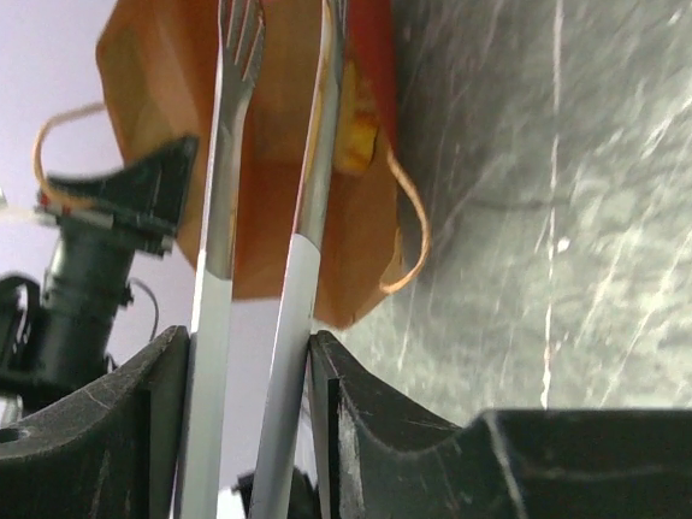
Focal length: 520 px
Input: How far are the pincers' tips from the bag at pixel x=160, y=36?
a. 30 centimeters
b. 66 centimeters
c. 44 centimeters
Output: a
